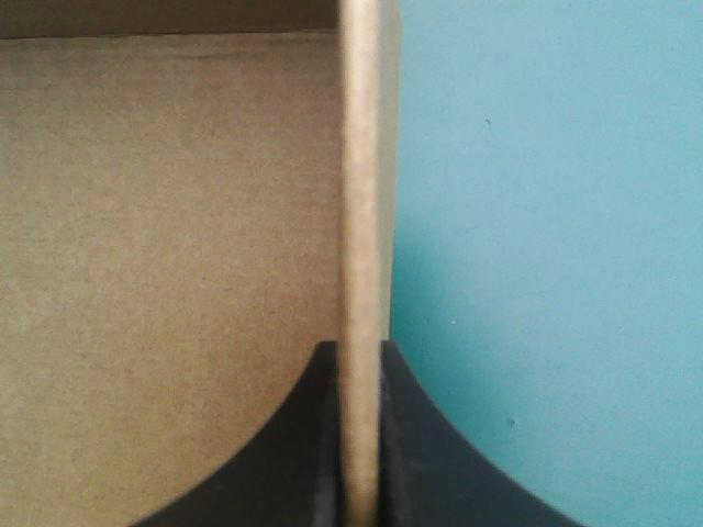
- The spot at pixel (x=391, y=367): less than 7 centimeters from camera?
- no
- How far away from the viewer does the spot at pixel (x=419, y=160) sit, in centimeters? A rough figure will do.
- 33 centimeters
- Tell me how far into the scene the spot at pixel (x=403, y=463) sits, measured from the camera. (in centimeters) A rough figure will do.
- 7 centimeters
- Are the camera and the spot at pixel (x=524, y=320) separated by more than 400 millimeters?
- no
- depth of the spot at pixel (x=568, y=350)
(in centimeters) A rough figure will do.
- 29 centimeters
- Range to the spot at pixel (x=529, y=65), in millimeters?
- 327 millimeters
